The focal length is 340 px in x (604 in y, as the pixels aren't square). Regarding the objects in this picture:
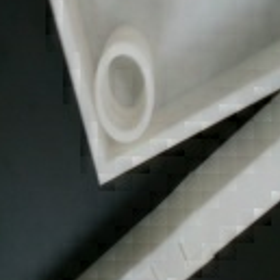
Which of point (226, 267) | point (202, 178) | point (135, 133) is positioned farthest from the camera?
point (226, 267)

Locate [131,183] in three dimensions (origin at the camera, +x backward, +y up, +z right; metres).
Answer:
(-0.233, -0.017, -0.006)

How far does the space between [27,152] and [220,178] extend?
12.8 centimetres

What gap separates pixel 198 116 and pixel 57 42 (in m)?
0.09

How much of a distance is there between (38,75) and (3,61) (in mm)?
22

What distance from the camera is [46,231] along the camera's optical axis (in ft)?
0.81

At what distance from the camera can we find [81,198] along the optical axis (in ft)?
0.78

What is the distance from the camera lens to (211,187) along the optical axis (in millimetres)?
207

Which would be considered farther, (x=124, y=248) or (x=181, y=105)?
(x=124, y=248)

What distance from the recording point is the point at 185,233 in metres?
0.21

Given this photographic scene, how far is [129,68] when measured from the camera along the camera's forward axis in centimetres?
20.7

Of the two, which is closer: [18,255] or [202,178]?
[202,178]

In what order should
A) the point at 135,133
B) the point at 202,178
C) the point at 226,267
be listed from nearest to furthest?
the point at 135,133
the point at 202,178
the point at 226,267

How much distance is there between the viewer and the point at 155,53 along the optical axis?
0.21 meters

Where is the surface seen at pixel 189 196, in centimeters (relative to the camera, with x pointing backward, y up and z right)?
(-21.7, -2.0, 3.2)

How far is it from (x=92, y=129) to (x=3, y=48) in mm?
71

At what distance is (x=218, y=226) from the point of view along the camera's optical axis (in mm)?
205

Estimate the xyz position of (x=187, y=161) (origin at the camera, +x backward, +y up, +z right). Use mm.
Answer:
(-227, -8, 32)

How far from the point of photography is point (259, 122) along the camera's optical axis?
0.21 meters

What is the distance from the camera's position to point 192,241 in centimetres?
20.8

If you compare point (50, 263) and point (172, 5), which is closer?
point (172, 5)

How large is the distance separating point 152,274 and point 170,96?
0.210 ft
